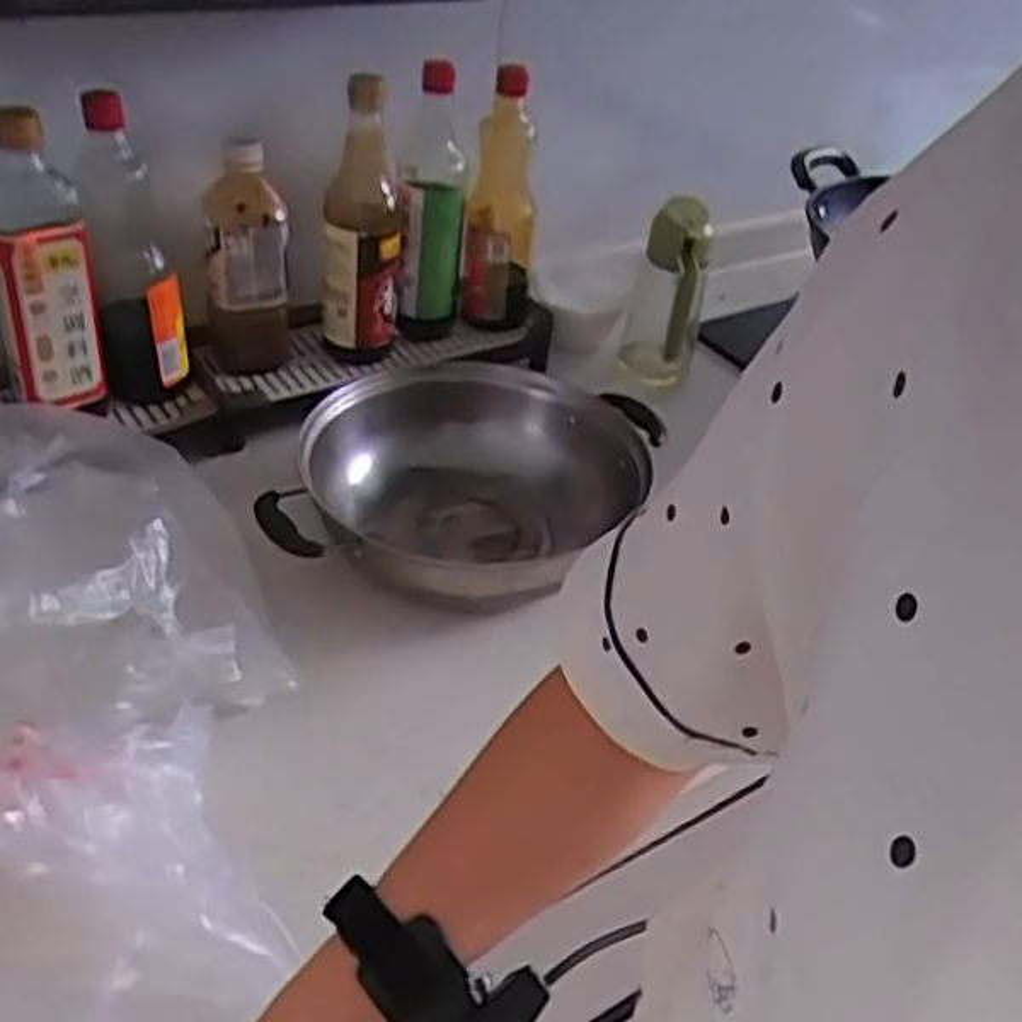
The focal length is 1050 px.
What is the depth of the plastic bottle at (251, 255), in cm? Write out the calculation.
Edge pixels: (241, 137), (250, 374)
Actual size ~ 19.2 cm
Apparent size = sqrt((250 - 241)**2 + (374 - 137)**2) = 237 px
Distance = focal length * actual size / apparent size = 1050 * 19.2 / 237 = 85.1 cm
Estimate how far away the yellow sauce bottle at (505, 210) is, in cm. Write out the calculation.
Edge pixels: (506, 62), (496, 328)
Actual size ~ 23.6 cm
Apparent size = sqrt((506 - 496)**2 + (328 - 62)**2) = 266 px
Distance = focal length * actual size / apparent size = 1050 * 23.6 / 266 = 93.2 cm
